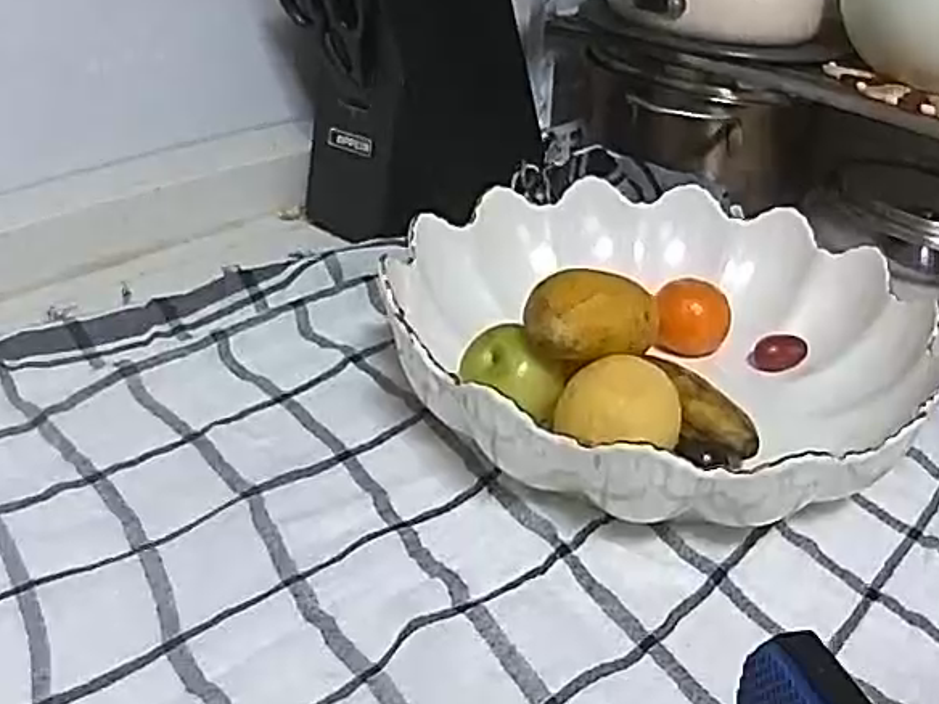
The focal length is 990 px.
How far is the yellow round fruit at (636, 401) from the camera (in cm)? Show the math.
Actual span ≈ 5.2 cm
Opposite edges: (559, 398), (680, 403)
Span in pixels = √((680 - 559)² + (403 - 398)²) = 121 px
Depth = focal length × actual span / span in pixels = 990 × 5.2 / 121 = 42.5 cm
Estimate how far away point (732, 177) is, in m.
0.677
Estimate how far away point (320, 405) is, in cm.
49.8
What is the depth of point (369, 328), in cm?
56.2
